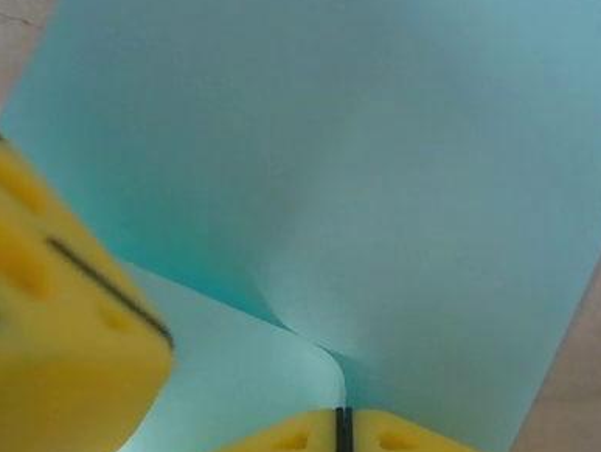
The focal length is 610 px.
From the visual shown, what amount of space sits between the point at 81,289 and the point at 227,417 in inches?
1.80

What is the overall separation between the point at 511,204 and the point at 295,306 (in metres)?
0.036

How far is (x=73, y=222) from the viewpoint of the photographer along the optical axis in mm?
82

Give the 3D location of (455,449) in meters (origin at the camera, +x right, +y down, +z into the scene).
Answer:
(0.020, 0.028, 0.076)

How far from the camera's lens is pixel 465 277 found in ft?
0.283

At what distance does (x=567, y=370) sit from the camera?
0.082 m

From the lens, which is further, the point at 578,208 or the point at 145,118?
the point at 145,118

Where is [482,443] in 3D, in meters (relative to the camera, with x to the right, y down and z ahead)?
(0.027, 0.032, 0.088)

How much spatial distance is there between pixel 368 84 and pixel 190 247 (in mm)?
39

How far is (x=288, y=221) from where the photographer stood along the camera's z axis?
9.5cm

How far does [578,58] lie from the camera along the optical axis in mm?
78

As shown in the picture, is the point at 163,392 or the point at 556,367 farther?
the point at 163,392

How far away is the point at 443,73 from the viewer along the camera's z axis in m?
0.084

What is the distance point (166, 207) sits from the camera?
0.336 ft

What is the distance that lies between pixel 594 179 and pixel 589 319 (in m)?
0.019

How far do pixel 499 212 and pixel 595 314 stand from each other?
0.019 m

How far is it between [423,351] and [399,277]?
12 mm

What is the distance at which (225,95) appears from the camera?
3.80 inches

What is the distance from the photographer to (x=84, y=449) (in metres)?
0.067

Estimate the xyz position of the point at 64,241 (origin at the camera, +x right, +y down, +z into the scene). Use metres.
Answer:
(-0.027, 0.002, 0.073)

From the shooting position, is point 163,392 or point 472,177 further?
point 163,392
